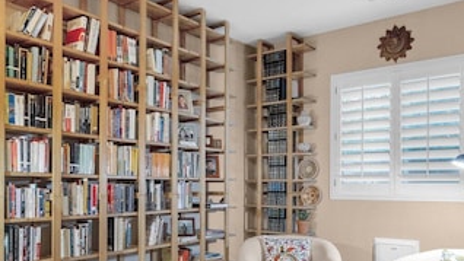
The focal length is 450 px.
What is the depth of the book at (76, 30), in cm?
323.9
